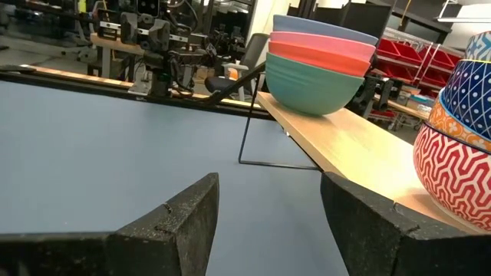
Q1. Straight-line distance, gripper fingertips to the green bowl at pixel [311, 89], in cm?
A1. 23

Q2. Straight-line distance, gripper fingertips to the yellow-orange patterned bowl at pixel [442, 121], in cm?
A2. 14

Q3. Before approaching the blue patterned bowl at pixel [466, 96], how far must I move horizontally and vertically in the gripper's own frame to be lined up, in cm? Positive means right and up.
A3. [13, 3]

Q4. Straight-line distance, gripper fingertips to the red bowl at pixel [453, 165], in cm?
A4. 13

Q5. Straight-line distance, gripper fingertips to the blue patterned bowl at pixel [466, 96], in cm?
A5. 14

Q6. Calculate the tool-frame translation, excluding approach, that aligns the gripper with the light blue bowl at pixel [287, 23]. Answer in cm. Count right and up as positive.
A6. [4, 9]

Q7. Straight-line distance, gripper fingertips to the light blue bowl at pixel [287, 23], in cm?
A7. 27

